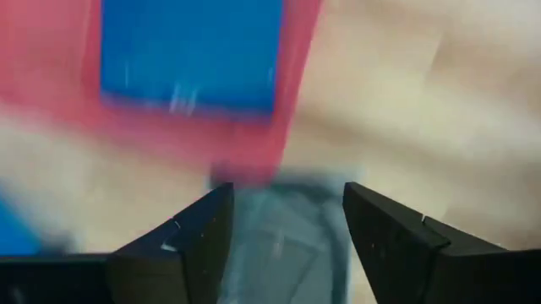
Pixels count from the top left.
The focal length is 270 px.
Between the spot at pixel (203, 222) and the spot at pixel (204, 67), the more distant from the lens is the spot at pixel (204, 67).
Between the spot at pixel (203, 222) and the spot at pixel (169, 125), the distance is 17.1 centimeters.
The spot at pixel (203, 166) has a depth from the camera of 23.0 centimeters.
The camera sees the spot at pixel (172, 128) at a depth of 22.4 centimeters.
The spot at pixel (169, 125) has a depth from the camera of 22.5 centimeters.
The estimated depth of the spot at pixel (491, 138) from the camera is 20.7 centimeters.
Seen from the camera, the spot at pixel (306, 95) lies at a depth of 21.3 centimeters.
